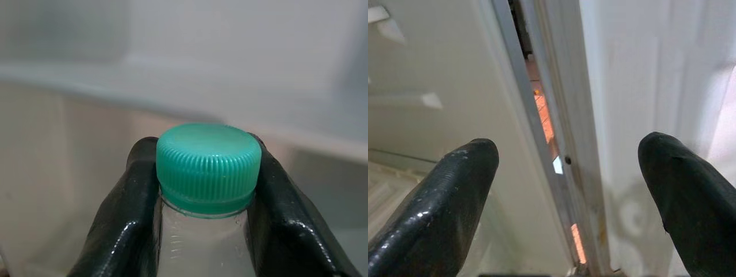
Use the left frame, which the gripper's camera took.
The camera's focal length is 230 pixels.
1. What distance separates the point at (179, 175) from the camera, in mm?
Close to 61 mm.
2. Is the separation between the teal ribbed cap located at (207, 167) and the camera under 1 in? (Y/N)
N.
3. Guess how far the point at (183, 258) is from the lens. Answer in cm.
That's 7.6 cm.
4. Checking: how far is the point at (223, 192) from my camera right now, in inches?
That's 2.4 in.
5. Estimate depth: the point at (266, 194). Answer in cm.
6.2 cm, roughly.
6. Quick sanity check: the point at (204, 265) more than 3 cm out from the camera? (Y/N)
Y.
